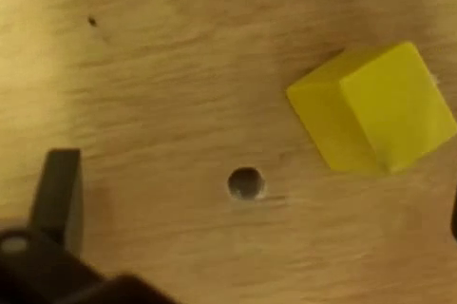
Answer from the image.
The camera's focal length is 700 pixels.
Q1. Test: the yellow block at pixel x=386, y=108 width greater than 2.3 cm? Answer yes or no.
A1. Yes.

Q2. For this image, determine the depth of the yellow block at pixel x=386, y=108.
A2. 16.6 cm.

